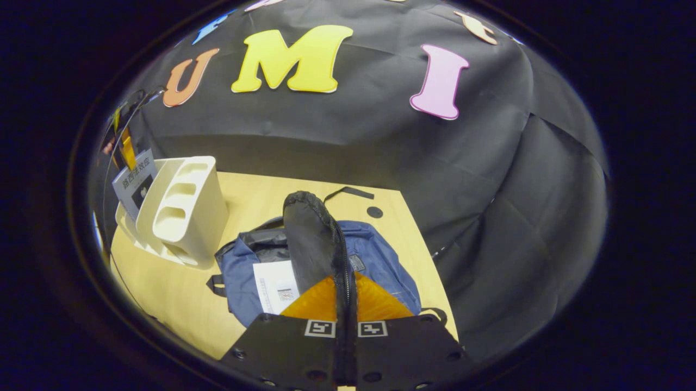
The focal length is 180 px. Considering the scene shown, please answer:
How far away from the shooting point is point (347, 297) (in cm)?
10.4

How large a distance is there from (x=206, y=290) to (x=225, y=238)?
0.179 m

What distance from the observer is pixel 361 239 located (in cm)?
43.4

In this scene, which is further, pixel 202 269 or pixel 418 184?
pixel 418 184

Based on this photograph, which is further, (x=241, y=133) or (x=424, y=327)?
(x=241, y=133)

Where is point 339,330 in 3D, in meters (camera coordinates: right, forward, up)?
(-0.003, 0.067, -0.063)

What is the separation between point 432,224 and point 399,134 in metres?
0.503

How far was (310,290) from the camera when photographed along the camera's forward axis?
0.365 ft

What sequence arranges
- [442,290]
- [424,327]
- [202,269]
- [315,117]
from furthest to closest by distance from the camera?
[315,117] > [442,290] > [202,269] > [424,327]

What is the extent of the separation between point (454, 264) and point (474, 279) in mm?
166

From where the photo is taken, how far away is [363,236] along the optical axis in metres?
0.439

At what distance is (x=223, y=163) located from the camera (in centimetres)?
59.0

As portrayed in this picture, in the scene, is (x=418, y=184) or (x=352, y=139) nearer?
(x=352, y=139)

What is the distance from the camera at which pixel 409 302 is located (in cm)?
29.5

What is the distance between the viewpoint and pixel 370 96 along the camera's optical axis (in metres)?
0.414

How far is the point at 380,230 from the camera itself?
0.530 metres

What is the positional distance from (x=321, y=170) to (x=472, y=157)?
57.7cm

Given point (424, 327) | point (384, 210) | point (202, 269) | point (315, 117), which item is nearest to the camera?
point (424, 327)

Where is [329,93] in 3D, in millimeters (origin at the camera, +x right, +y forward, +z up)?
(-44, 415, 394)

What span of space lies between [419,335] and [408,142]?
23.14 inches

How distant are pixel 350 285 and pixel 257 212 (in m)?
0.476

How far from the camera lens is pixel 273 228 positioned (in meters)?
0.398

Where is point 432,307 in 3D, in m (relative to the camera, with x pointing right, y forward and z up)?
(0.210, 0.336, -0.259)
